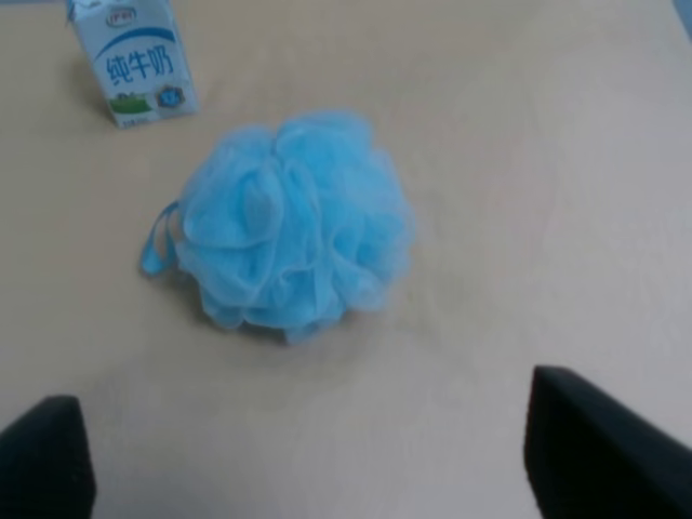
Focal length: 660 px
Between the spot at pixel 547,38 and the spot at pixel 528,287, the one closer to the camera is the spot at pixel 528,287.
The estimated depth of the spot at pixel 182,431 from the camera is 38.4 cm.
In the real scene, the spot at pixel 26,356 and the spot at pixel 547,38 are separated by 45.6 cm, point to point.
The spot at pixel 168,325 has a depth from the camera of 42.0 cm.
The spot at pixel 420,220 lies at a distance from the spot at pixel 168,325 of about 18.2 cm.
